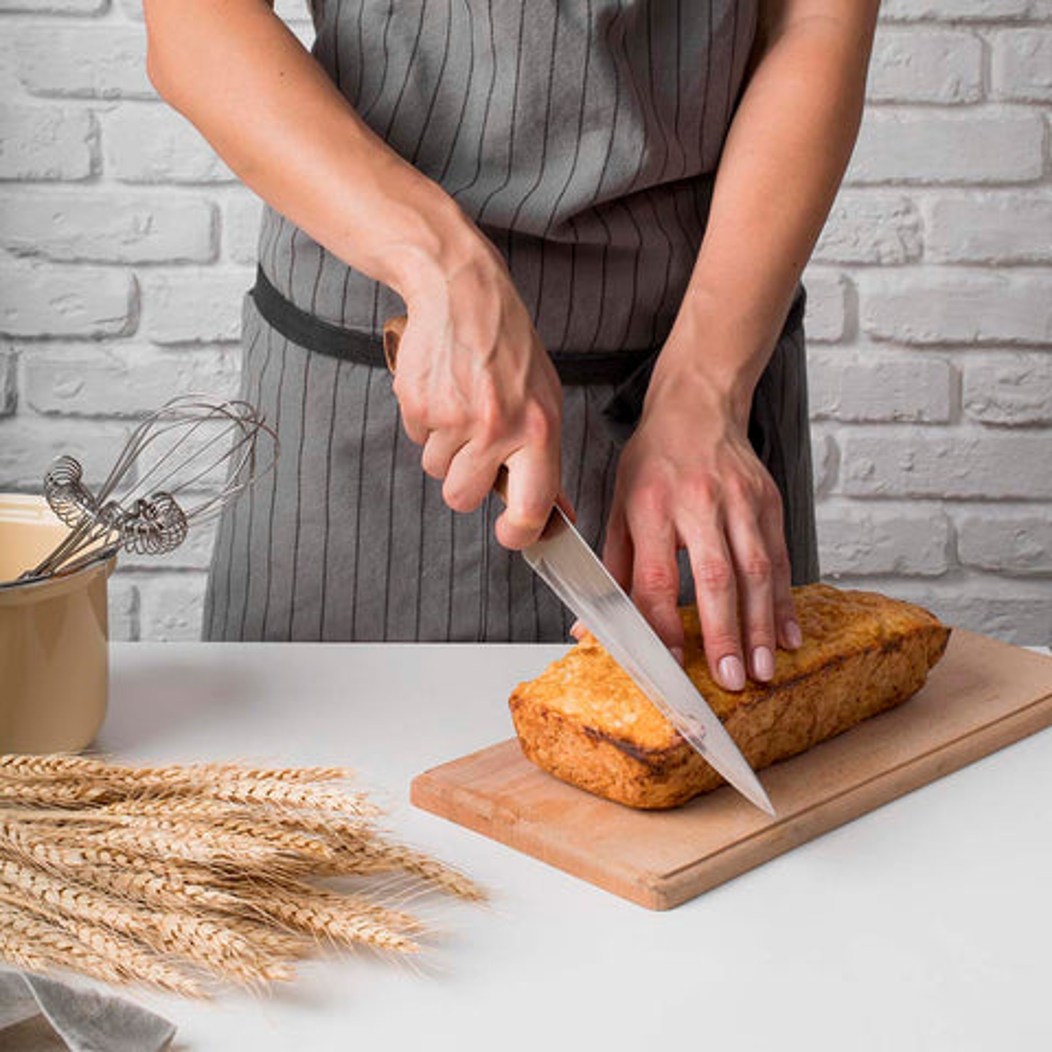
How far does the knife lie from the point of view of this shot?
1.15m

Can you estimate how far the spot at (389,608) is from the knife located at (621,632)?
0.32m

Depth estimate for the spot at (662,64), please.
1.40m

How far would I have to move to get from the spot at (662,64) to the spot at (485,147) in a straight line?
0.12m

